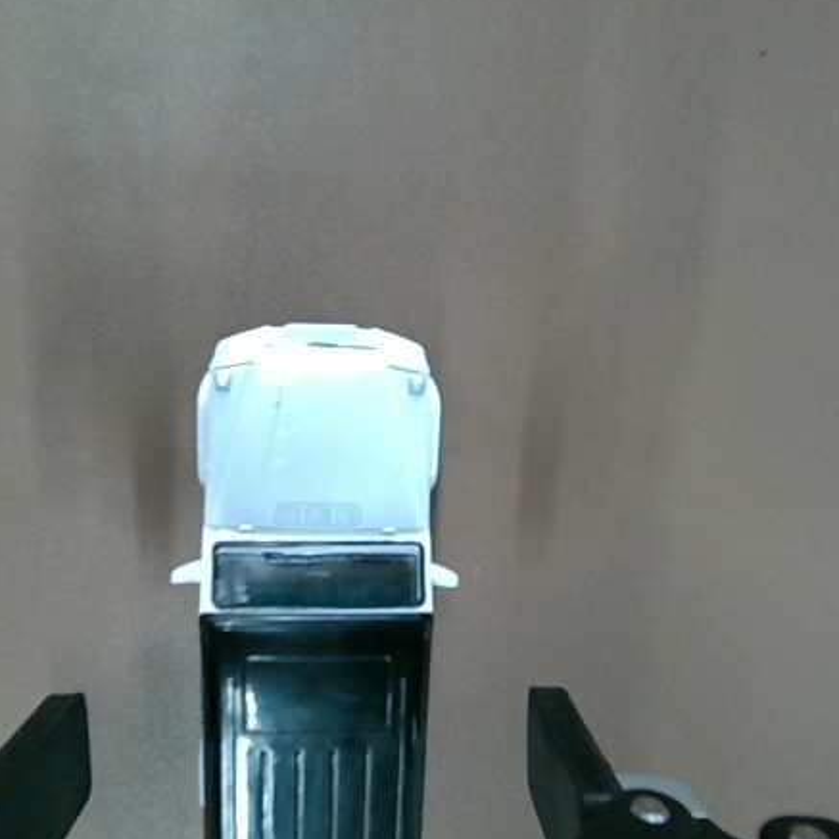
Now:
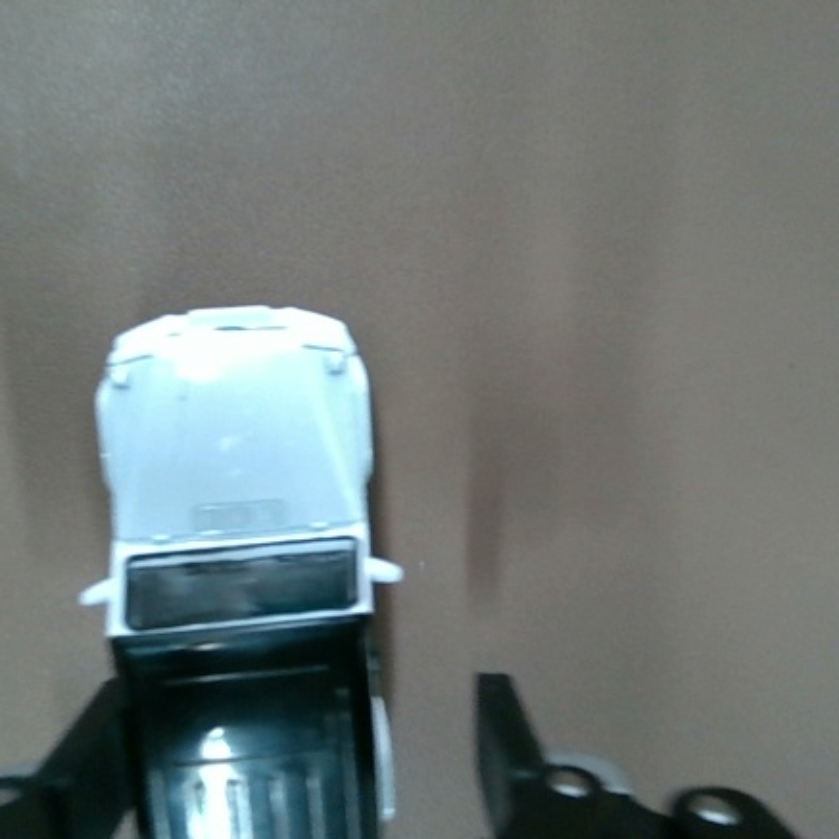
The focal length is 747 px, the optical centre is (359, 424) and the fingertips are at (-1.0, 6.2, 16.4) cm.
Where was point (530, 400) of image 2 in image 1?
[572, 406]
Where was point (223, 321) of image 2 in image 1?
[316, 337]
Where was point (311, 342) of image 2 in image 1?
[396, 363]
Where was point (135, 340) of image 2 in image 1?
[234, 347]
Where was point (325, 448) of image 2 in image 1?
[400, 460]
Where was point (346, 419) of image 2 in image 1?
[421, 436]
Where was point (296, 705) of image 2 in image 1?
[359, 689]
